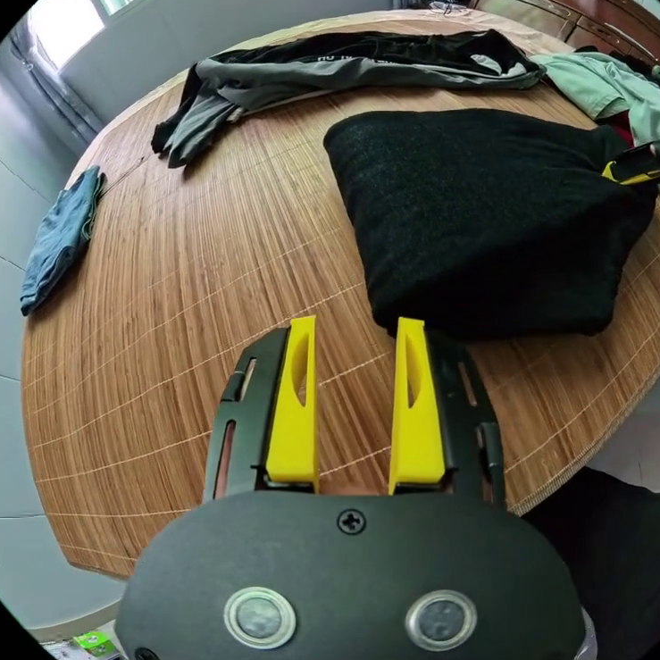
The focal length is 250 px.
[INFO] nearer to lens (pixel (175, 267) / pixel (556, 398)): Pixel (556, 398)
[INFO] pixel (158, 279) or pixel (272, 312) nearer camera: Pixel (272, 312)
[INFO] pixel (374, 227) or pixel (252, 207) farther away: Pixel (252, 207)
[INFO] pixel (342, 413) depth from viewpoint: 22 cm
